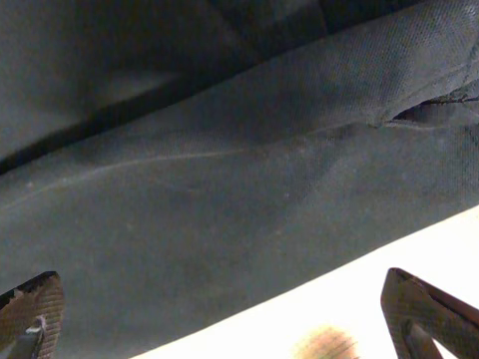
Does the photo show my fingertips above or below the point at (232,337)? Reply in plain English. In the photo, the fingertips are above the point at (232,337).
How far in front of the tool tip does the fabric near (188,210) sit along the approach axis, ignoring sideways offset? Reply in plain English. Ignoring sideways offset, the fabric near (188,210) is ahead of the fingertips along the gripper's pointing direction by 7.4 centimeters.
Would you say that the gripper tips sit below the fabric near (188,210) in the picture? Yes.
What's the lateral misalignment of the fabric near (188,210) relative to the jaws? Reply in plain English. The off-center distance of the fabric near (188,210) from the gripper centerline is 1.7 centimeters to the left.
